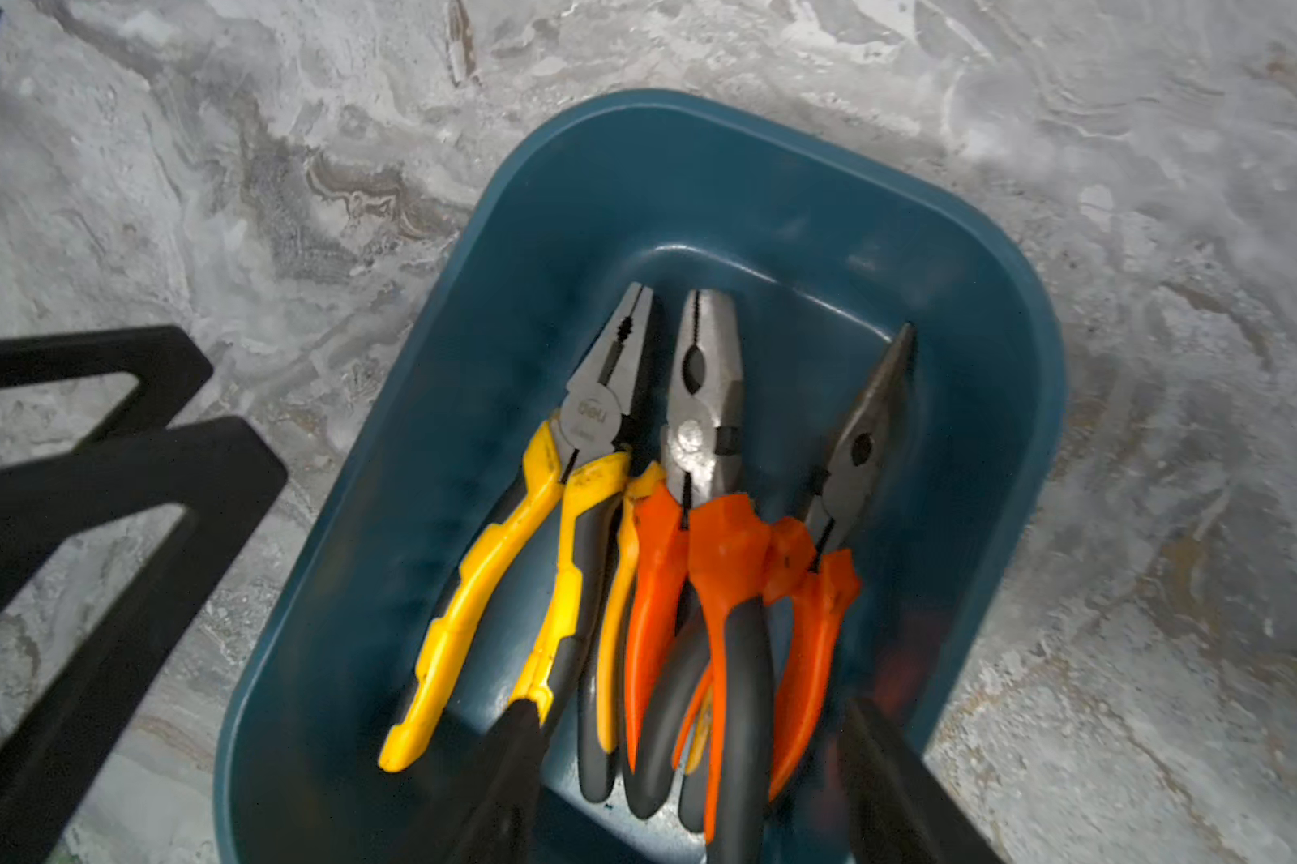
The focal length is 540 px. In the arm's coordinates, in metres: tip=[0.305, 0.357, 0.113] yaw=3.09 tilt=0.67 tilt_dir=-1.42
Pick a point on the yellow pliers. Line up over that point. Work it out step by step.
Yellow pliers: at (575, 464)
Spot straight below the gripper: (727, 665)
Offset right in the image: about -0.050 m
Offset up in the image: about 0.052 m
Image right, in the arm's axes = (cos(yaw), sin(yaw)) = (cos(3.09), sin(3.09)) = (-0.999, 0.052)
Image up, in the arm's axes = (-sin(yaw), cos(yaw)) = (-0.052, -0.999)
Move = offset right * image right + offset up * image up = -0.050 * (-0.999, 0.052) + 0.052 * (-0.052, -0.999) = (0.047, -0.055) m
Target = tip + move = (0.305, 0.357) + (0.047, -0.055) = (0.352, 0.302) m
Distance to move = sqrt(0.047^2 + (-0.055)^2) = 0.072 m
Lined up before the move (within 0.02 m)? 0.072 >= 0.02, so no
